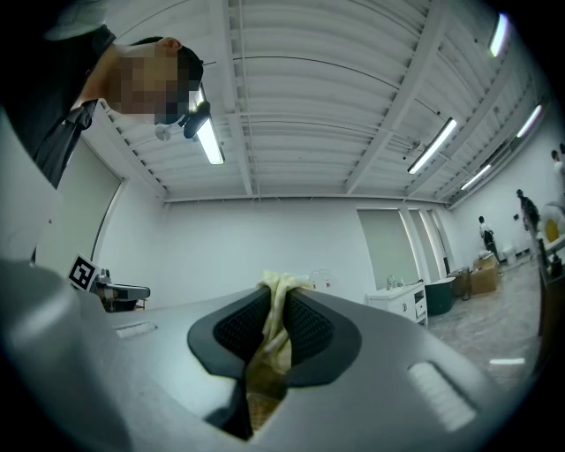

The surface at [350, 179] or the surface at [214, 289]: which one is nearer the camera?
The surface at [214, 289].

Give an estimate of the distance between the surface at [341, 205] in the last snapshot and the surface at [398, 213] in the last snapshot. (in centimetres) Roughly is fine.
176 centimetres.

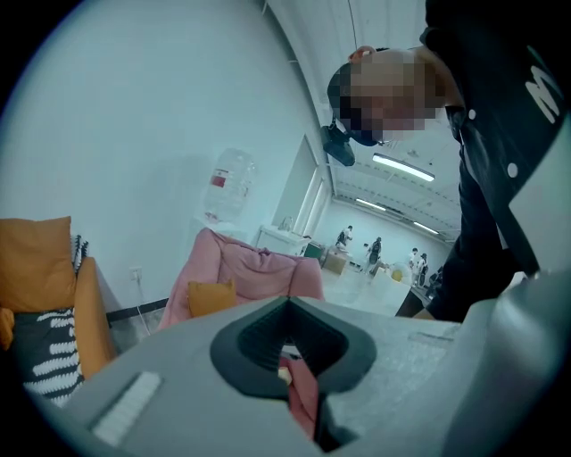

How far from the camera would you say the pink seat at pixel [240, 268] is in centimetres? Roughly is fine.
57 centimetres.

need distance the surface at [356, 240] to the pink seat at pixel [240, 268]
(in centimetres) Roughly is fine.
499 centimetres.

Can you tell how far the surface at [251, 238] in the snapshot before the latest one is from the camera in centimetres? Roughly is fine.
221 centimetres.

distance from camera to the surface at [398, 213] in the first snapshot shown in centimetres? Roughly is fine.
278 centimetres.

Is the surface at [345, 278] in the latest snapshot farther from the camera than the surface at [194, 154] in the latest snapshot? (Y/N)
Y.

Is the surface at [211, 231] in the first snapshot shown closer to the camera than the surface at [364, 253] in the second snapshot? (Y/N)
Y.

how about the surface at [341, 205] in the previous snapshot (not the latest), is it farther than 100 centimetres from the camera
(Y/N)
Y.

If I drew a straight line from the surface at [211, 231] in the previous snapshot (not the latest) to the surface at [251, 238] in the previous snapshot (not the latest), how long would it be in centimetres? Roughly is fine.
75 centimetres.

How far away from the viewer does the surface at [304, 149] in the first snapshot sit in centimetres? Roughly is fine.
177 centimetres.

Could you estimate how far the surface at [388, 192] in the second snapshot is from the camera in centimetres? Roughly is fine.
343 centimetres.

